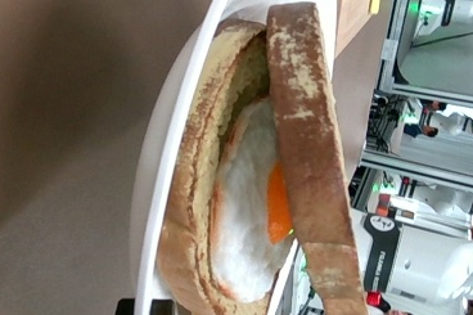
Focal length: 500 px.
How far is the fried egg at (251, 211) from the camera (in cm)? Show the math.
True span ≈ 7.9 cm
Edge pixels: (251, 103), (251, 301)
Span in the image = 301 - 103 = 198 px
Depth = focal length · true span / span in the image = 500 · 7.9 / 198 = 19.9 cm
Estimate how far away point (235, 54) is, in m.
0.178
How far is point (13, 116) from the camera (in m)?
0.196
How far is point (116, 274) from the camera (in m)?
0.297
